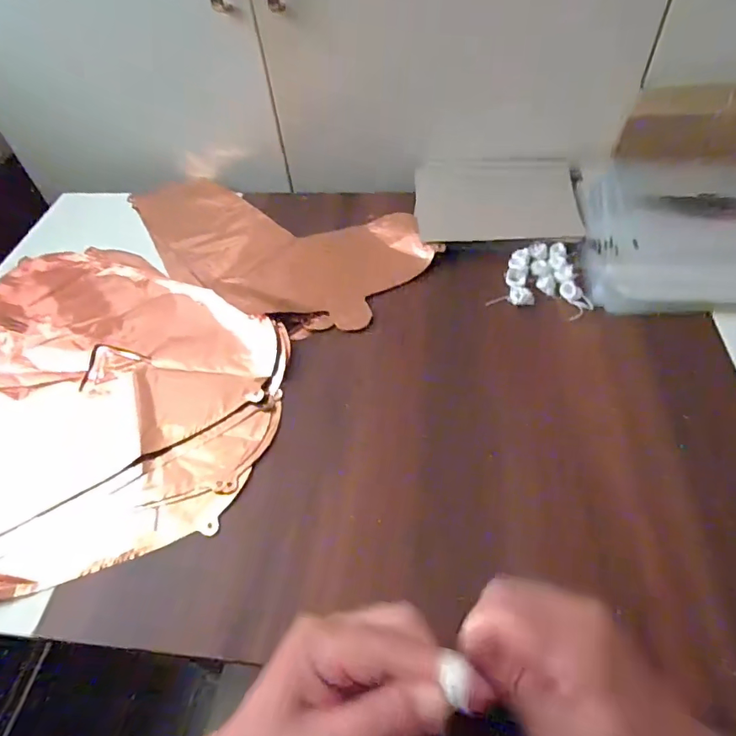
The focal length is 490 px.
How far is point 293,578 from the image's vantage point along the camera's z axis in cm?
35.8

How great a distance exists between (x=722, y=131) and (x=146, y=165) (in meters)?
1.061

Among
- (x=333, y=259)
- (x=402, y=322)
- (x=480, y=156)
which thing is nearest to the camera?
(x=402, y=322)

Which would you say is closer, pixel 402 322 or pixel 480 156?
pixel 402 322

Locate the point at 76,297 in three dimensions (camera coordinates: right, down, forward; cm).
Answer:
(-33.3, -8.0, 55.4)

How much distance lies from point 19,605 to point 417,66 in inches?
26.44

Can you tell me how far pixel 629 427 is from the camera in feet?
1.369

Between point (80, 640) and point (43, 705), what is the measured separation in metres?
0.039

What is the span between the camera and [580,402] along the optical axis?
1.442ft

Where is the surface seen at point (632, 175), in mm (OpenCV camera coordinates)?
(321, -234, 590)

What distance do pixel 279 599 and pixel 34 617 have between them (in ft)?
0.574

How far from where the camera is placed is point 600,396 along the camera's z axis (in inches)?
17.42

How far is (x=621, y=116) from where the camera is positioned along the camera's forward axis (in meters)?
0.579

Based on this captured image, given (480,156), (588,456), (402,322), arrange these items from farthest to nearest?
(480,156) > (402,322) > (588,456)

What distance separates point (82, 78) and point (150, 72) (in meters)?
0.152

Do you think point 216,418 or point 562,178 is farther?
point 562,178

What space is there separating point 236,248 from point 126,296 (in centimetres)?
14.1

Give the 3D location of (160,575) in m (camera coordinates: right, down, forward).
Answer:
(-0.155, 0.155, 0.363)

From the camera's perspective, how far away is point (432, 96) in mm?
612

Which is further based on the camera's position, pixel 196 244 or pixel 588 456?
pixel 196 244

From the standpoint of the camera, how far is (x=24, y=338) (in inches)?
20.53

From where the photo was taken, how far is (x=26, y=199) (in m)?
0.845

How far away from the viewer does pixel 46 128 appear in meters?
0.875
